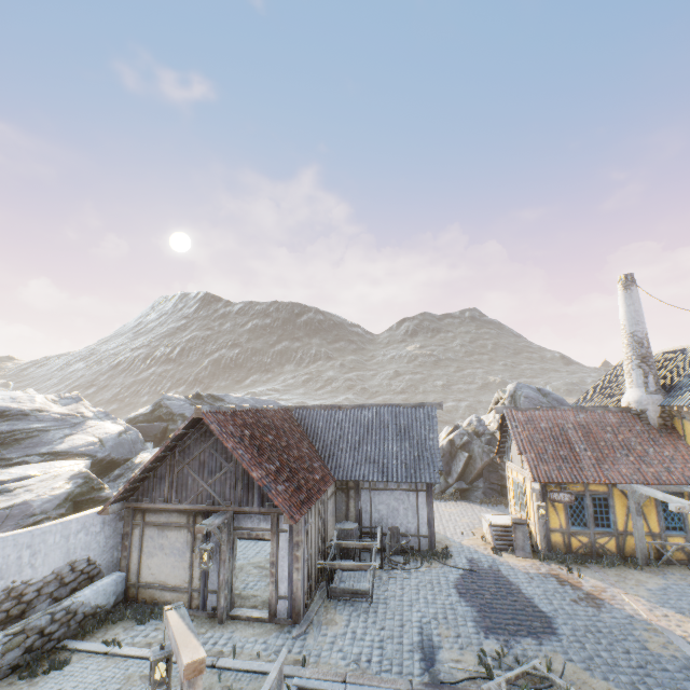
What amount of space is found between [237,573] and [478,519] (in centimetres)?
1242

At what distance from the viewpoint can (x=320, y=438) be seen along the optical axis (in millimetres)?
16188

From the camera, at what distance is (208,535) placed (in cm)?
1047

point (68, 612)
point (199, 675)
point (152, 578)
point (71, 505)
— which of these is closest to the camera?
point (199, 675)

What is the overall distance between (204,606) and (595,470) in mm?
14873

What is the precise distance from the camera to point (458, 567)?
12.8 metres

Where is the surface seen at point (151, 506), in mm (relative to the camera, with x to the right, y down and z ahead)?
(-5969, 4971, 10641)

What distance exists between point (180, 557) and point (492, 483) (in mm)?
18807

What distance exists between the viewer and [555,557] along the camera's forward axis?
13.4m

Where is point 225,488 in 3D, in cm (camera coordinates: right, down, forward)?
(-359, 433, 1039)

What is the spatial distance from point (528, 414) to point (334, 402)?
51.6 m

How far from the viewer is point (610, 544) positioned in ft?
44.1

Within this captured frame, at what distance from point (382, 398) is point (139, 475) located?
212ft

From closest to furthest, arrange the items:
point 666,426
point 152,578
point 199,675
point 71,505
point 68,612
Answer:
point 199,675
point 68,612
point 152,578
point 71,505
point 666,426

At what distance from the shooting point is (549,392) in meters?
24.8

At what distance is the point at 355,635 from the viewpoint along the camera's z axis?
30.1 feet

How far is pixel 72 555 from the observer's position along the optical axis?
980cm

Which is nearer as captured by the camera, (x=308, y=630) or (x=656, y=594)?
(x=308, y=630)

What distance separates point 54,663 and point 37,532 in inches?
119

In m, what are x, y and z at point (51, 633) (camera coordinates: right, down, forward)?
(-7.47, 7.33, 8.77)

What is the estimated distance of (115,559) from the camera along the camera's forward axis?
1095 cm

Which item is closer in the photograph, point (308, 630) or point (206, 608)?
point (308, 630)

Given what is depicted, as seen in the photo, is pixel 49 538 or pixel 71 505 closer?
pixel 49 538
